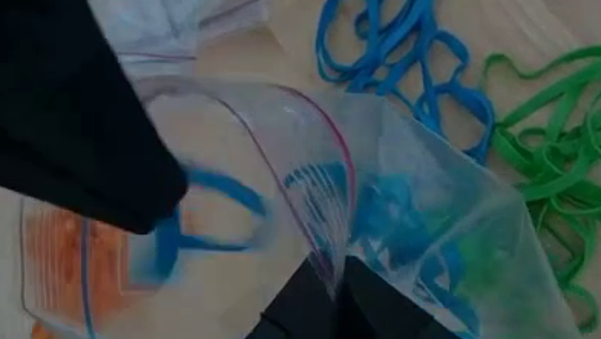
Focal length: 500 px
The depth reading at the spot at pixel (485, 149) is 269 mm.
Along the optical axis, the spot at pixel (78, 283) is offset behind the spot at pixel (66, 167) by 245 mm.
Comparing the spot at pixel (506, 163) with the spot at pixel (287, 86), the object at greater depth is the spot at pixel (287, 86).
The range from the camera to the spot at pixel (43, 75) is 97 mm.
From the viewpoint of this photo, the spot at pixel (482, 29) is 289 mm away.
